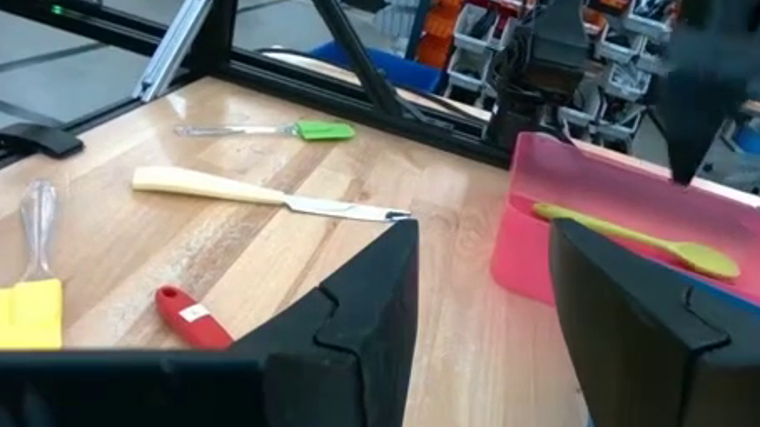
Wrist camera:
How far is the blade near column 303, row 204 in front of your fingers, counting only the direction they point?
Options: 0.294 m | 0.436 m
0.294 m
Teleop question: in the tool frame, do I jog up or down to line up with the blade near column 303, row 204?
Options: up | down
down
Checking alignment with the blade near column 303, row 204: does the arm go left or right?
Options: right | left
left
